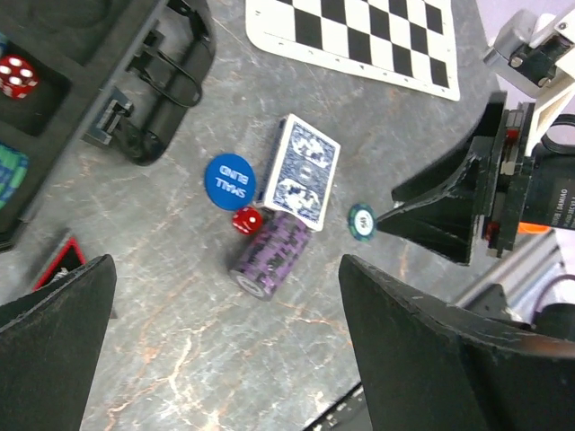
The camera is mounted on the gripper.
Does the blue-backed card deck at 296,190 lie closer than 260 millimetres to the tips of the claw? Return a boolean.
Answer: true
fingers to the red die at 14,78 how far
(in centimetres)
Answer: About 16.6 centimetres.
